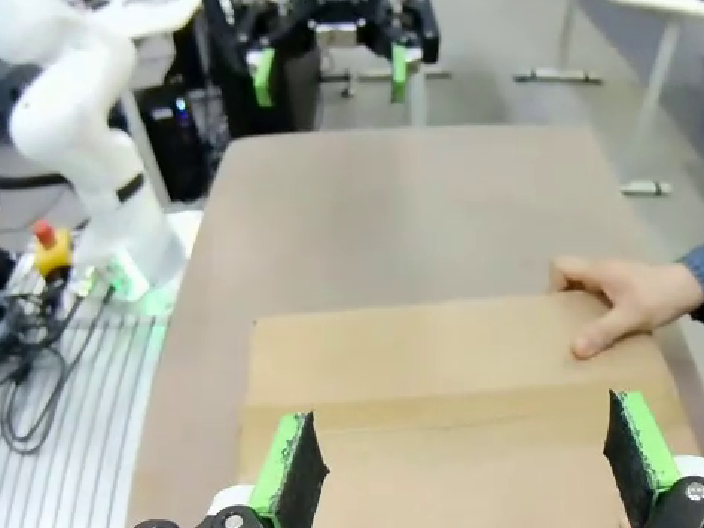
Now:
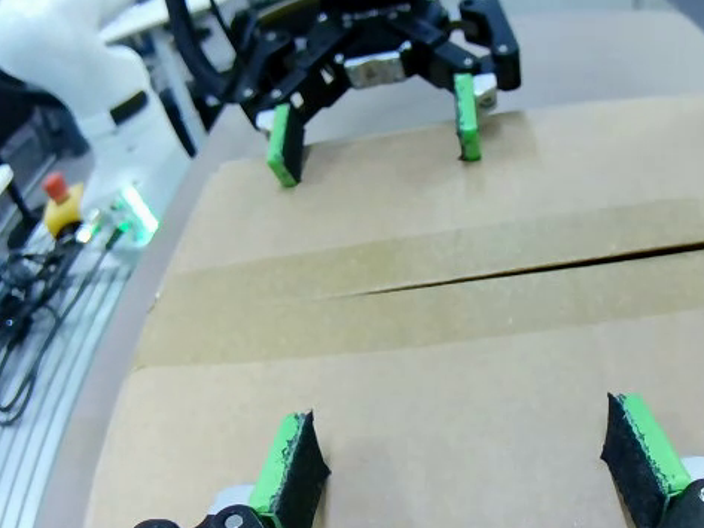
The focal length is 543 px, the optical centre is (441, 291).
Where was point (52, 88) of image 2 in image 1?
[64, 171]
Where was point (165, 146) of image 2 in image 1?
[154, 219]
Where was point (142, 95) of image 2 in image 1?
[140, 177]
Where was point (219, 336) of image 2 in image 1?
hidden
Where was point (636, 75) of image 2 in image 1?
[542, 200]
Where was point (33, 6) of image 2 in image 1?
[52, 107]
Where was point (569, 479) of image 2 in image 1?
out of view
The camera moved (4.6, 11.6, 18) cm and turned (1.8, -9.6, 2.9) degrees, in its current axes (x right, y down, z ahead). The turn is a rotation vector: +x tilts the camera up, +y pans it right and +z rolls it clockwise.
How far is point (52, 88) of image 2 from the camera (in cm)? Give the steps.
Match in image 1: (64, 171)
Lens distortion: too large to triangulate
Depth ≈ 46.6 cm
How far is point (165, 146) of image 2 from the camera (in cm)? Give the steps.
Match in image 1: (154, 219)
Lens distortion: too large to triangulate
Depth ≈ 60.4 cm
